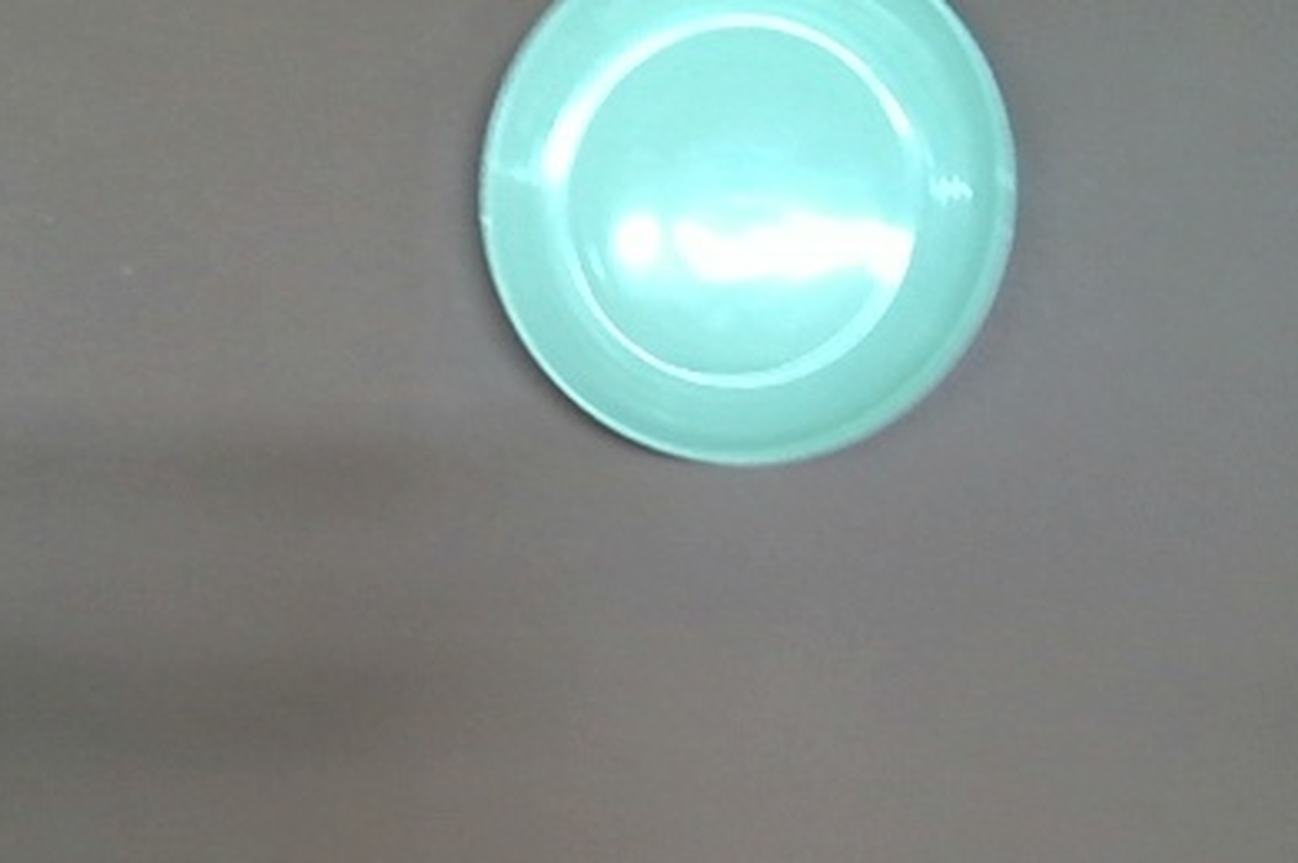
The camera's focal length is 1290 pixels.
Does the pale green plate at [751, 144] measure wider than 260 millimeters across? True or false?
False
